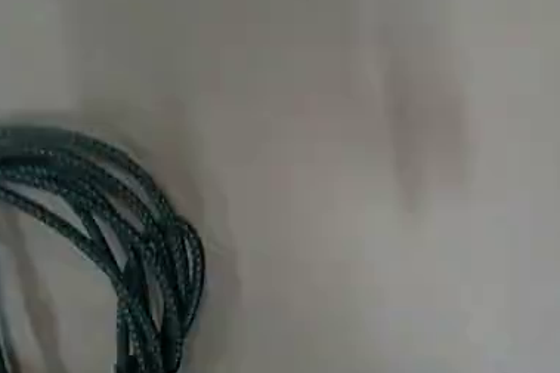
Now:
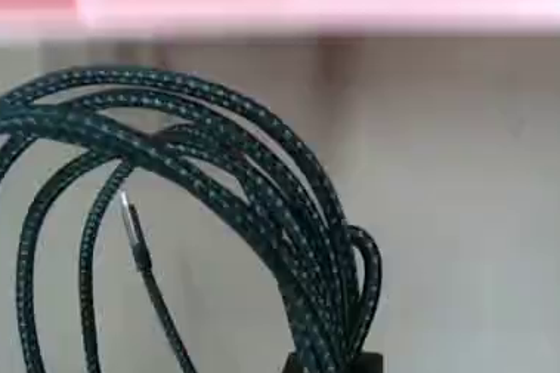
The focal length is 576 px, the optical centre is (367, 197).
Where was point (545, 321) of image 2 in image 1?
out of view
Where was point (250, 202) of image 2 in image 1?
moved
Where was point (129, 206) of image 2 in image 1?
out of view
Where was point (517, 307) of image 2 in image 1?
out of view
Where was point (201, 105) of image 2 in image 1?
moved
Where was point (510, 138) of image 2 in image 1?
out of view
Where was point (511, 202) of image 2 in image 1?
out of view
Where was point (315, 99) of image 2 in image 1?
out of view
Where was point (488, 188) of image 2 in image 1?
out of view
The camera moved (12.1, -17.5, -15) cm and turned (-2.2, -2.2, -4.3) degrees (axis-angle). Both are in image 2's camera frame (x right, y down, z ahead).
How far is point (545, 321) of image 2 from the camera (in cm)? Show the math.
Match in image 1: out of view, so can't triangulate
Depth by eye ≈ 34.9 cm
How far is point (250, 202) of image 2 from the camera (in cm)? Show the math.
Match in image 1: it moved, so can't triangulate
Depth by eye ≈ 15.1 cm
